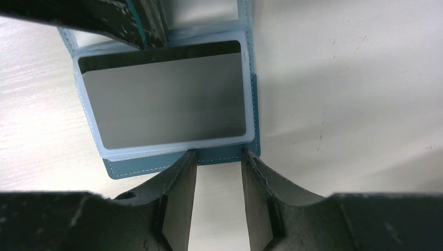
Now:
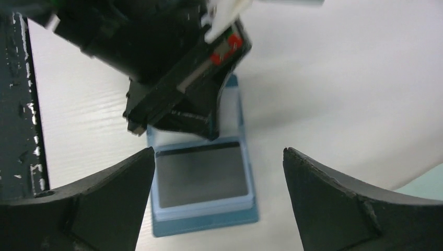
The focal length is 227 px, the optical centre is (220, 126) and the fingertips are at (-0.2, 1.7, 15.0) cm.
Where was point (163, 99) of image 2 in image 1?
out of view
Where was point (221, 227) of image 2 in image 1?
[213, 164]
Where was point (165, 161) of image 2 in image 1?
[100, 78]
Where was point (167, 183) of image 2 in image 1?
[104, 114]
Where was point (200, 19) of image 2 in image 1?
out of view
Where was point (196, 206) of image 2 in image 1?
[163, 147]
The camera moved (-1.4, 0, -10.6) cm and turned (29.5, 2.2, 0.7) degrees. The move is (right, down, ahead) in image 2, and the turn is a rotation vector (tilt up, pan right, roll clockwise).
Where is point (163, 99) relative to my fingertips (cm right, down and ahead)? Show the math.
In image 1: out of view, so can't triangulate
Estimated depth ≈ 14.7 cm
Right of the camera = (x − centre x) × depth ÷ focal length = (163 − 220) × 14.7 ÷ 227 = -3.7 cm
Down from the camera = (y − centre y) × depth ÷ focal length = (99 − 126) × 14.7 ÷ 227 = -1.7 cm
Offset = (right, down, depth) − fingertips = (-3.7, -1.7, 14.7) − (-0.2, 1.7, 15.0) = (-3.5, -3.4, -0.3) cm
Between the fingers? no
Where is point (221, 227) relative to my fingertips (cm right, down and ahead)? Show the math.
In image 1: (213, 164)
Lens distortion: small
Without the rotation = (213, 164) rotated by (-29.5, -2.2, -0.7) degrees = (202, 310)
Parallax in y = 310 − 227 = 83 px
Pixels from centre = 310 − 126 = 184 px
Depth = (focal length × move down − pixels from centre × move ahead) ÷ parallax = (227 × 0 − 184 × (-10.6)) ÷ 83 = (0 − (-1950.4)) ÷ 83 = 1950.4 ÷ 83 = 23.5 cm
Right of the camera = (x − centre x) × depth ÷ focal length = (221 − 220) × 23.5 ÷ 227 = 0.1 cm
Down from the camera = (y − centre y) × depth ÷ focal length = (227 − 126) × 23.5 ÷ 227 = 10.5 cm
Offset = (right, down, depth) − fingertips = (0.1, 10.5, 23.5) − (-0.2, 1.7, 15.0) = (0.3, 8.8, 8.5) cm
Between the fingers? no
